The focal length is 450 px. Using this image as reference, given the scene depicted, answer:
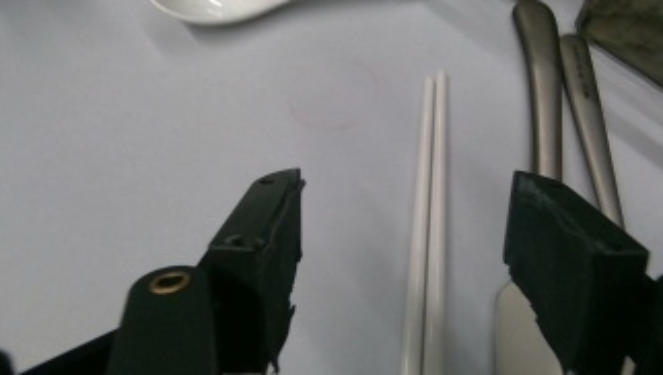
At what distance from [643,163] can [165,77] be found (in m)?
0.206

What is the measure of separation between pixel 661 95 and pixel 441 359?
0.450 feet

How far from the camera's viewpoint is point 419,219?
16.1cm

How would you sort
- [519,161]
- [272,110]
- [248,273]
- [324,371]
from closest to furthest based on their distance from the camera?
[248,273]
[324,371]
[519,161]
[272,110]

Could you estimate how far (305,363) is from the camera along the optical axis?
14.6cm

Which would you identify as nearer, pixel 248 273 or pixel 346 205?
pixel 248 273

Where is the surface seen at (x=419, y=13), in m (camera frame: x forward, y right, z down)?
(0.209, 0.042, -0.084)

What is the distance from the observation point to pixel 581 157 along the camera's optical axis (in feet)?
0.534

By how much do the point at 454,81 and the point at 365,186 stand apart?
0.204ft

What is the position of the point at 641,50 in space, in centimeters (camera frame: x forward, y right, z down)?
(16.8, 12.3, -5.4)

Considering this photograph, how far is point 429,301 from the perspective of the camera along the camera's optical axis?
0.485 feet

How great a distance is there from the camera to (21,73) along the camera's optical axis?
229 mm

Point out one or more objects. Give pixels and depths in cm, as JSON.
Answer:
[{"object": "chopsticks", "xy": [429, 178], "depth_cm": 16.9}, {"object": "knife blade", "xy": [526, 355], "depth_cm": 13.6}]

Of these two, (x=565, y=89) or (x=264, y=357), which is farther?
(x=565, y=89)

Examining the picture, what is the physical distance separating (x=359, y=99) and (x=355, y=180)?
3.9 cm

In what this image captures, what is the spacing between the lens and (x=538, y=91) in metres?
0.176

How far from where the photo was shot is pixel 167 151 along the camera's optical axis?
19.3cm

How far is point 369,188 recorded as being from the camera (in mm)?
171
